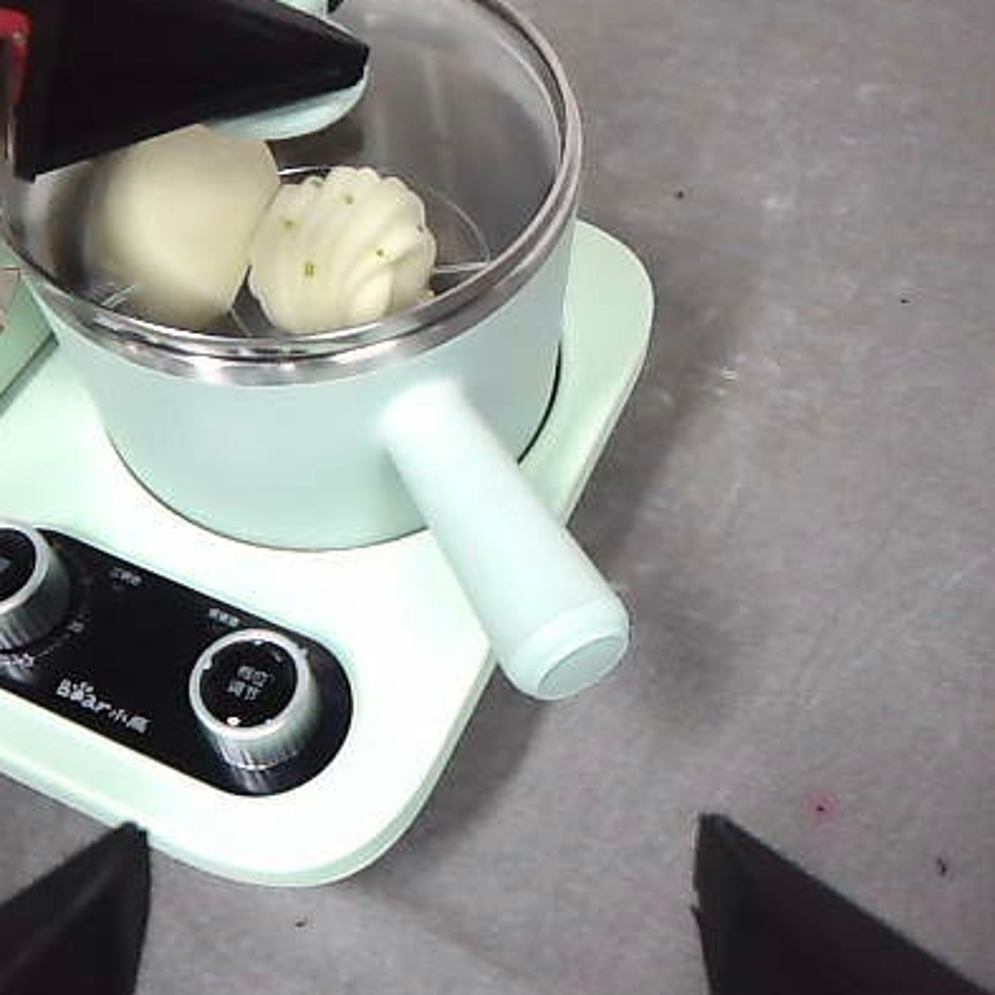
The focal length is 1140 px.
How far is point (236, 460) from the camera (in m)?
0.305
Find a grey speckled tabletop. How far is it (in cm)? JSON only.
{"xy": [902, 364], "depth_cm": 43.9}
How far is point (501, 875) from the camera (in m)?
0.349
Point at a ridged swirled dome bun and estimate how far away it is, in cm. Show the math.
Location: (342, 248)
Opposite edges: (249, 280), (429, 221)
Size in the image = √((429 - 249)² + (280 - 221)²) = 189 px
Physical size ≈ 5.5 cm
Distance = focal length · physical size / size in the image = 1140 · 5.5 / 189 = 33.2 cm
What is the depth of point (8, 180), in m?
0.300
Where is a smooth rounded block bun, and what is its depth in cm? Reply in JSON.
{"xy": [178, 215], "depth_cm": 32.6}
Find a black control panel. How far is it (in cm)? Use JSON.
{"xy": [135, 662], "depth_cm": 32.6}
